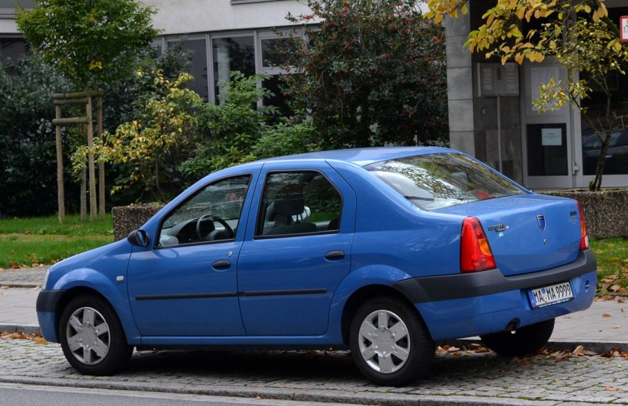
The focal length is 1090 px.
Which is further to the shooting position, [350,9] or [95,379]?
[350,9]

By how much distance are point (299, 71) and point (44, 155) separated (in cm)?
800

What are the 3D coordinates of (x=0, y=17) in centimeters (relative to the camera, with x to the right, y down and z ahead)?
(-791, -467, 2738)

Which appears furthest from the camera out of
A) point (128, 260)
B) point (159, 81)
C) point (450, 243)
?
point (159, 81)

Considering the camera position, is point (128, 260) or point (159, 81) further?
point (159, 81)

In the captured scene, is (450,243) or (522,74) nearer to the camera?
(450,243)

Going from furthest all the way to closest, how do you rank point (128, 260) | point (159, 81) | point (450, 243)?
point (159, 81), point (128, 260), point (450, 243)

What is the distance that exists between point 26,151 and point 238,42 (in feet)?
19.0

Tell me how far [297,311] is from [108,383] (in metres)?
1.79

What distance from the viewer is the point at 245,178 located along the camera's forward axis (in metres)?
8.27

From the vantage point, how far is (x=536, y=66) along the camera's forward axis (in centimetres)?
2086

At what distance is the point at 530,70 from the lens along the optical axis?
68.6ft

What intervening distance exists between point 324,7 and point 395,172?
12.6 meters

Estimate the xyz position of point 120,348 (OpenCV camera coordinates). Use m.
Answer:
(-1.54, 1.16, 8.66)

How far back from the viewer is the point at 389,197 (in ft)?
24.2

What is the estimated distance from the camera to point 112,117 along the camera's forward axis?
25219mm

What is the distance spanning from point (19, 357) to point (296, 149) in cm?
1013

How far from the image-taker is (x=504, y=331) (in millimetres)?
7711

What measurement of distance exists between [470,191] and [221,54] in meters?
19.9

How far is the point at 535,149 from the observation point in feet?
68.8

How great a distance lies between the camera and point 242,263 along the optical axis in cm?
788

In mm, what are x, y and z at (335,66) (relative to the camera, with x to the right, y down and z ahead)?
(376, -2362, 18812)

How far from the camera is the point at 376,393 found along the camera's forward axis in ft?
23.6
